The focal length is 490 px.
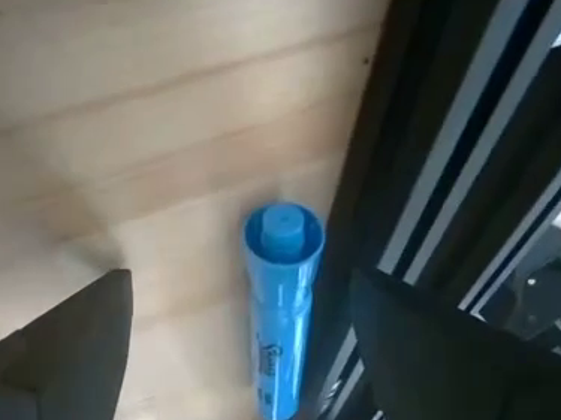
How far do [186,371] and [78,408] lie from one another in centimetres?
10.8

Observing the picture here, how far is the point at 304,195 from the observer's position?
129mm

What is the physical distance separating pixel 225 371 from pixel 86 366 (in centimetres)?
12.7

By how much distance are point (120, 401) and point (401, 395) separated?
0.108 meters

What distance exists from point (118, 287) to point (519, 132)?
114 mm

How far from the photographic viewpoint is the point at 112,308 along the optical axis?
8.1cm

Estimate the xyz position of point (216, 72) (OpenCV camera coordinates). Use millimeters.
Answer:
(-12, -25, 87)

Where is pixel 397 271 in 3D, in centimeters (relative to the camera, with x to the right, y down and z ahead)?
(3.2, 1.7, 14.3)

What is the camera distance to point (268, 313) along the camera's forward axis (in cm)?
12.6

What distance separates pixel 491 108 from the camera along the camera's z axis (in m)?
0.098

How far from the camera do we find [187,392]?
184 millimetres

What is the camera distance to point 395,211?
114 mm

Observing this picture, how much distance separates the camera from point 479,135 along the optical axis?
103mm

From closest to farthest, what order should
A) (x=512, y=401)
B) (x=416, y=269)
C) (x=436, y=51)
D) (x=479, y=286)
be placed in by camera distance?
(x=512, y=401), (x=436, y=51), (x=416, y=269), (x=479, y=286)

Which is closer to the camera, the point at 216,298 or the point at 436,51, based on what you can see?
the point at 436,51

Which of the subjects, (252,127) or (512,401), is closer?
(512,401)

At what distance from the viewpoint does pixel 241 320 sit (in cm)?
16.3

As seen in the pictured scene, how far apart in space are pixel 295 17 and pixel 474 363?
0.063m

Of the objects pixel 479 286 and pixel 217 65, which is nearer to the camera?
pixel 217 65

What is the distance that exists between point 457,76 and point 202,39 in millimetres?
43

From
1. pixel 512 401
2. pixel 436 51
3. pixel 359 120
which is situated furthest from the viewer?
pixel 359 120

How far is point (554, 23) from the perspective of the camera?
86 millimetres

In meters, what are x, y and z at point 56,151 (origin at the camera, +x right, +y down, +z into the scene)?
(-0.040, -0.010, 0.081)
